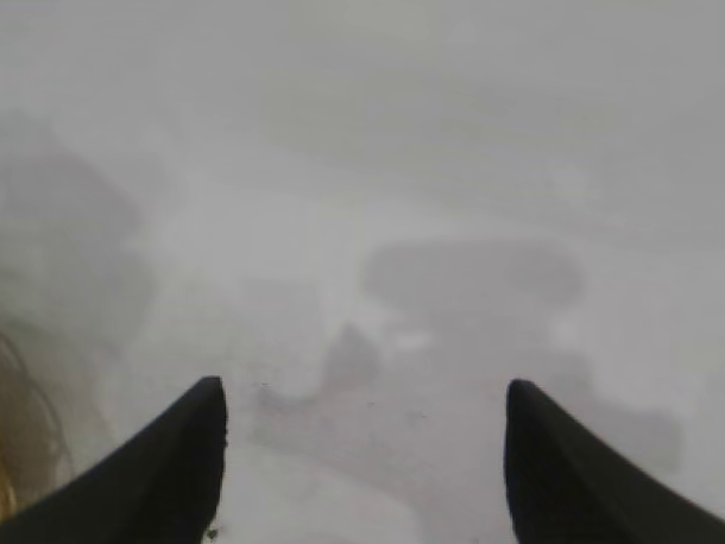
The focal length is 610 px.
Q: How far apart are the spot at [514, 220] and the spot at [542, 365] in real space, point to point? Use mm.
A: Straight line: 64 millimetres.
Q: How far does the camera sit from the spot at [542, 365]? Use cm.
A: That's 26.0 centimetres.
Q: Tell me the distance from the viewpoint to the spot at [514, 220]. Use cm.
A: That's 27.1 centimetres.
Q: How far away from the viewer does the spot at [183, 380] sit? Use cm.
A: Its depth is about 28.9 centimetres.
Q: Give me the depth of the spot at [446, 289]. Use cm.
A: The camera is 27.2 centimetres from the spot at [446, 289].
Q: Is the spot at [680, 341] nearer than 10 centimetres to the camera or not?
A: no
